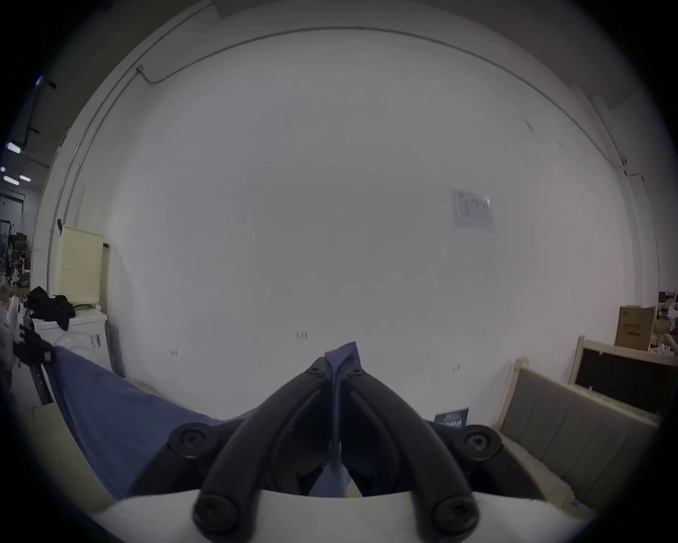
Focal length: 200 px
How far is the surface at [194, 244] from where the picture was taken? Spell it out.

Seventy-three centimetres

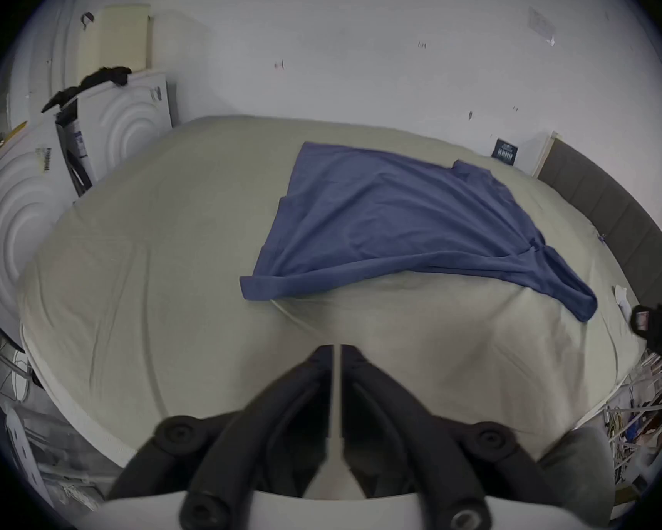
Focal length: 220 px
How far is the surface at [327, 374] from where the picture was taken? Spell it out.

Nine centimetres

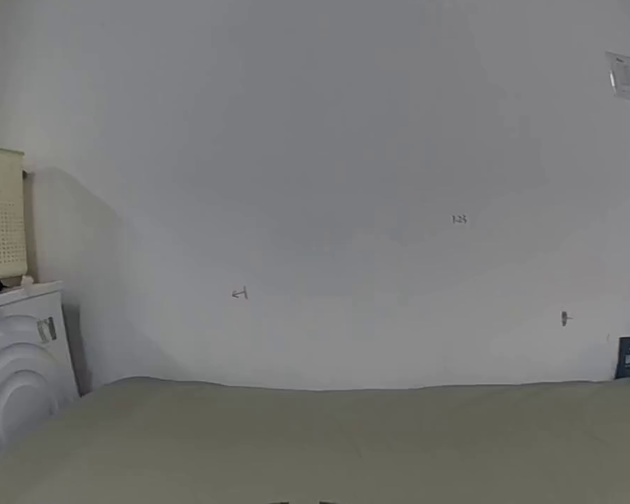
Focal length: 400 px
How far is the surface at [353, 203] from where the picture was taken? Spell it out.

One hundred thirteen centimetres

